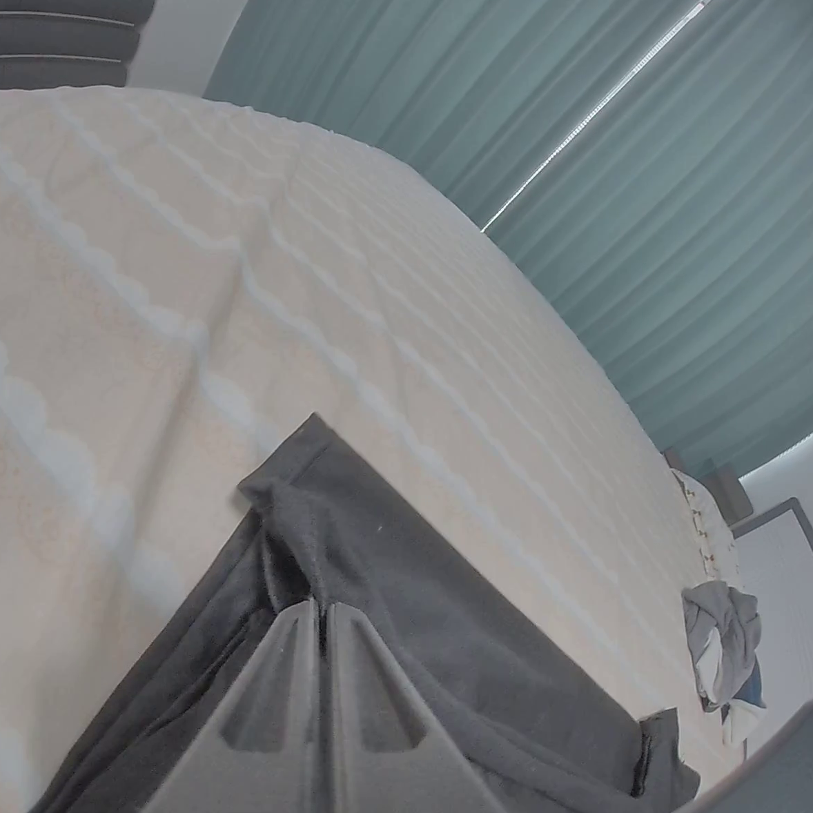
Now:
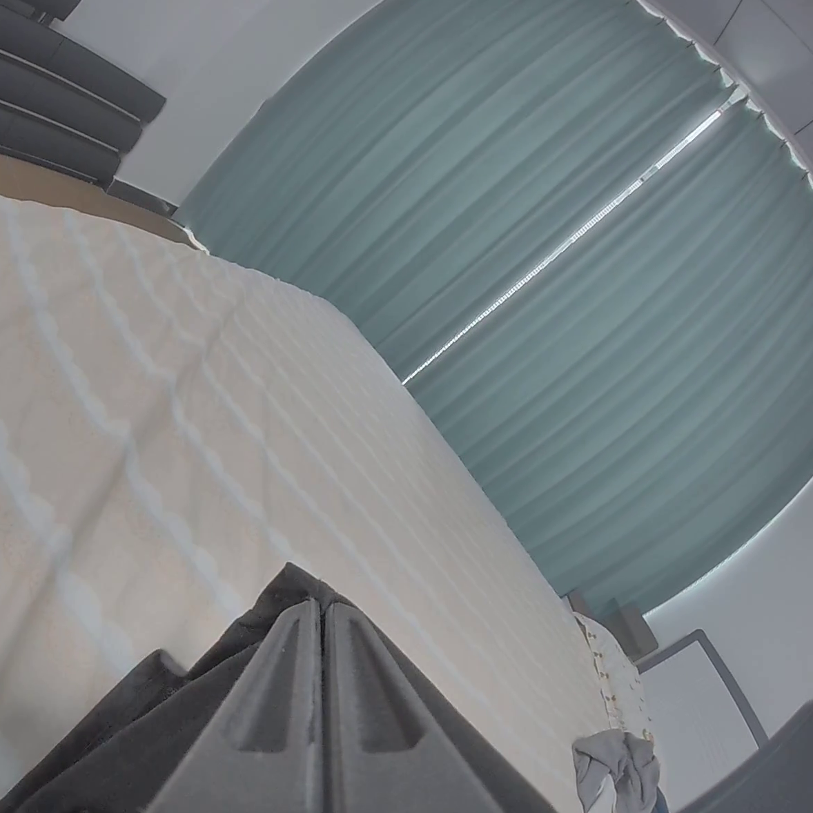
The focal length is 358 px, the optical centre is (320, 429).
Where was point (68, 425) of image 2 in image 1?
[174, 247]
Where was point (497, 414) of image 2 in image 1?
[583, 257]
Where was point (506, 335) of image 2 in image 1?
[585, 169]
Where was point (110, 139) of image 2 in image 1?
[109, 53]
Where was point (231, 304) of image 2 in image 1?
[295, 150]
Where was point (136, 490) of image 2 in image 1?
[259, 298]
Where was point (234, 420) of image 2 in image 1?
[333, 243]
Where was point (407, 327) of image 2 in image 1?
[473, 174]
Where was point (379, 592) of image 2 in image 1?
[507, 408]
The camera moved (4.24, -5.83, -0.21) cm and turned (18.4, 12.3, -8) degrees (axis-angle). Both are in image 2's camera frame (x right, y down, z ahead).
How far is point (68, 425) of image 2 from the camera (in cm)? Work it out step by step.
In image 1: (174, 247)
Lens distortion: too large to triangulate
Depth by eye ~ 20.2 cm
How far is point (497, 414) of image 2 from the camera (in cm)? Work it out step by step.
In image 1: (583, 257)
Lens distortion: too large to triangulate
Depth by eye ~ 146.3 cm
